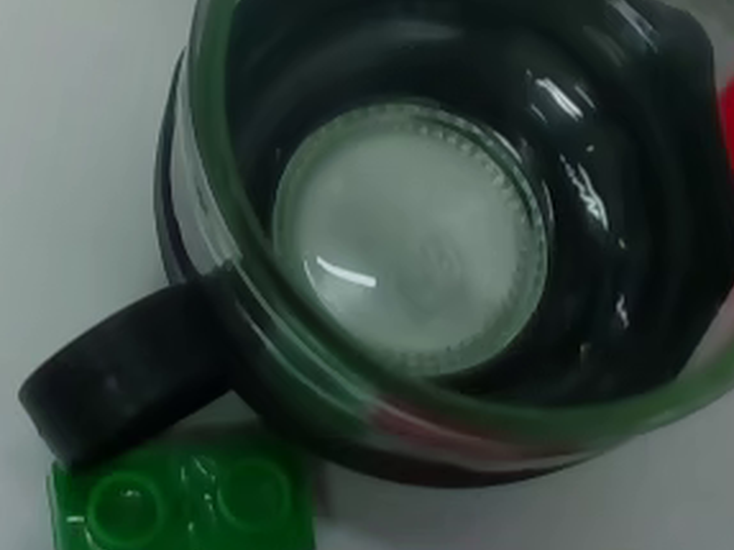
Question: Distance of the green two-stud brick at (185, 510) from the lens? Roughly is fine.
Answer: 0.19m

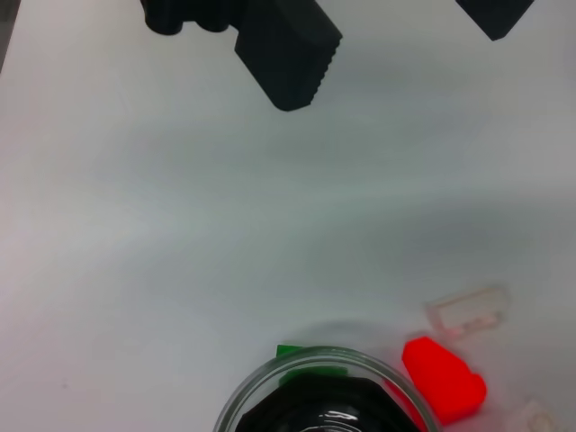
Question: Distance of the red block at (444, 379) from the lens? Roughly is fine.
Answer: 0.22m

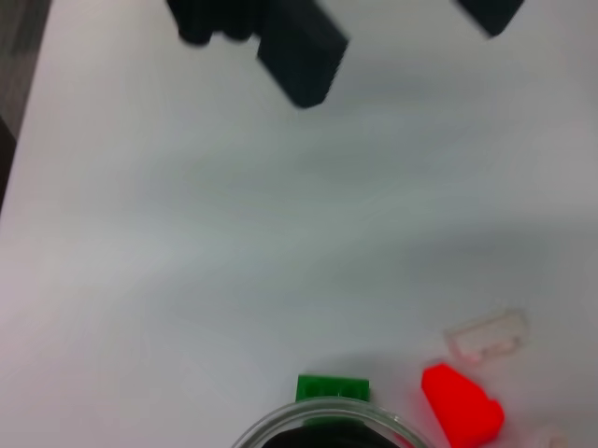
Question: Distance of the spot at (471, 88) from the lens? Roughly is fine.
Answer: 0.36m

